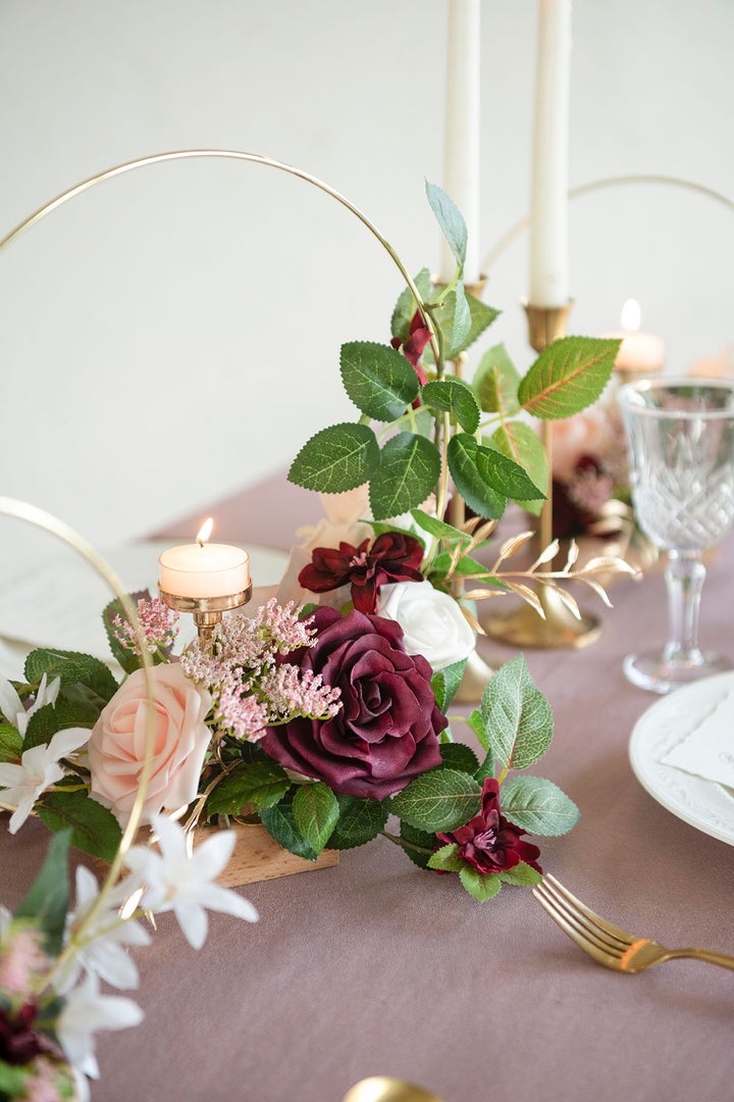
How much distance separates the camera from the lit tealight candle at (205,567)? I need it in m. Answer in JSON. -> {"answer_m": 0.642}
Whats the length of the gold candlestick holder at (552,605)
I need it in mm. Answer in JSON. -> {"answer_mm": 210}
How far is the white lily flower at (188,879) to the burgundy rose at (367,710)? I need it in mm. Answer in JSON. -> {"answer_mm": 123}
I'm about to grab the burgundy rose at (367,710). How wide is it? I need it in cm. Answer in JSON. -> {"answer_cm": 7.5}
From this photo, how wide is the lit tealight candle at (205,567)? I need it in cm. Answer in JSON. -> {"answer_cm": 3.8}
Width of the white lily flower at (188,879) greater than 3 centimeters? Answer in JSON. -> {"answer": true}
